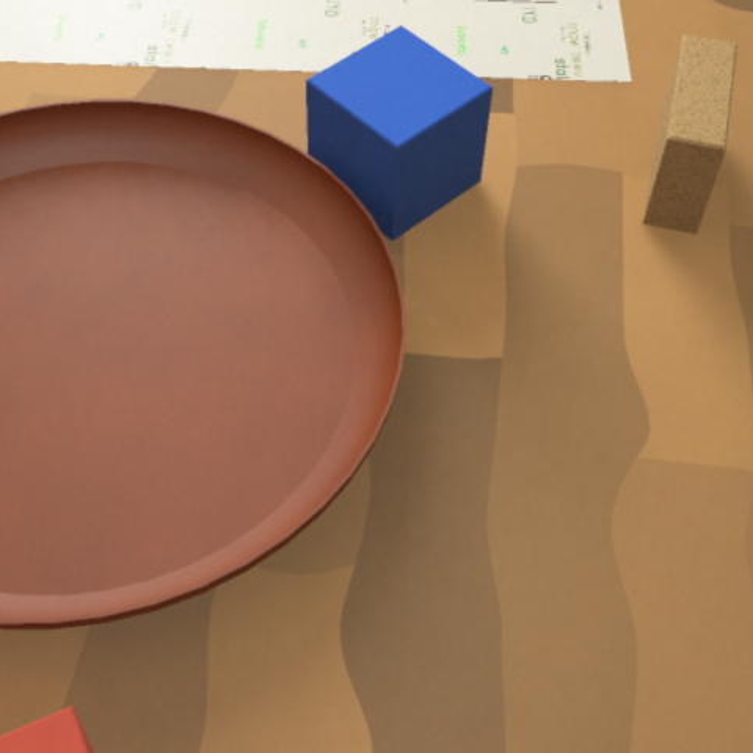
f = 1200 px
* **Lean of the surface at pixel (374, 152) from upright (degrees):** 0 deg
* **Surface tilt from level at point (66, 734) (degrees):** 0 deg
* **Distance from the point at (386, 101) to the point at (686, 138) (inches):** 3.5 inches
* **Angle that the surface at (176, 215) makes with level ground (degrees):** 0 deg
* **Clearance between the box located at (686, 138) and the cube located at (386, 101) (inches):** 2.1 inches
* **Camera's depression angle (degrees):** 53 deg
